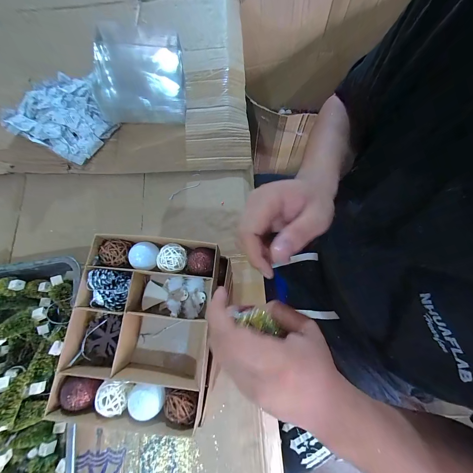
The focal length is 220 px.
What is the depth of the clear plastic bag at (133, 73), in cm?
51.0
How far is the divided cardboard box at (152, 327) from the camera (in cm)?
27.9
